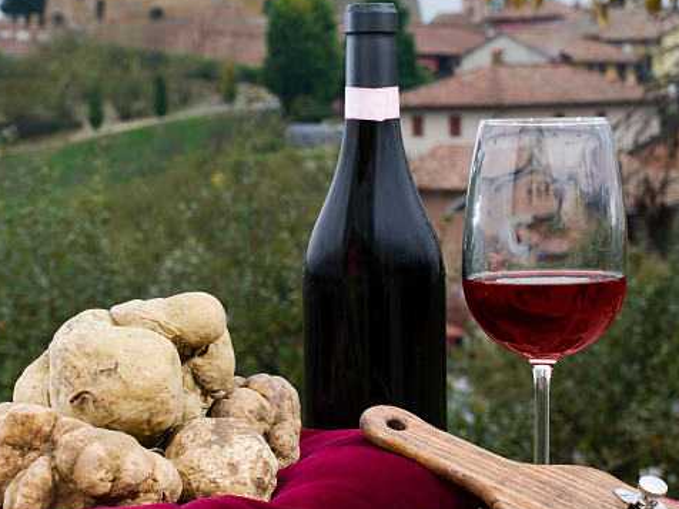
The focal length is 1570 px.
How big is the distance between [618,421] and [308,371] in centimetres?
723

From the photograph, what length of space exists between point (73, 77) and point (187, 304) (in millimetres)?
42597

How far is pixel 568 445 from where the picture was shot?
8784 mm

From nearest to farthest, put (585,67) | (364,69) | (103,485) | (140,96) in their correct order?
1. (103,485)
2. (364,69)
3. (585,67)
4. (140,96)

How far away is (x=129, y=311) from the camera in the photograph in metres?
1.19

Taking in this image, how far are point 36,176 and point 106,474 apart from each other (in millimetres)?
10983

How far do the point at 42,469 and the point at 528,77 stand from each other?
2975 centimetres

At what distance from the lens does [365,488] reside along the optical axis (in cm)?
116

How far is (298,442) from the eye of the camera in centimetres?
131

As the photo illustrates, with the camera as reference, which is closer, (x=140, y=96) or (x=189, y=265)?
(x=189, y=265)

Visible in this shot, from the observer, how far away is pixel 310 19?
42.0 meters

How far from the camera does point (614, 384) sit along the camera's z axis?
8569mm

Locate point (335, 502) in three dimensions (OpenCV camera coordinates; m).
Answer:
(0.00, 0.18, 1.13)

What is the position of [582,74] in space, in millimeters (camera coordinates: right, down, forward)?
(4272, -3156, 27459)

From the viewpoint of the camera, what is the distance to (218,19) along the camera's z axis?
49000 millimetres

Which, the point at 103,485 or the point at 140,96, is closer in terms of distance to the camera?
the point at 103,485

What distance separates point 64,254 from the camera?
33.0 ft

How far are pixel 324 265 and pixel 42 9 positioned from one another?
5309 cm

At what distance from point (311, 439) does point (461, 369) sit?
8.29 metres

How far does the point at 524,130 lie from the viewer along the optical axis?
131cm

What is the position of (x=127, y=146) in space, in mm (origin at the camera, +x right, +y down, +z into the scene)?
(-5125, -2624, 37924)

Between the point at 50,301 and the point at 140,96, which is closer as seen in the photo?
the point at 50,301

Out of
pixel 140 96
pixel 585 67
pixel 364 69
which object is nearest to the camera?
pixel 364 69
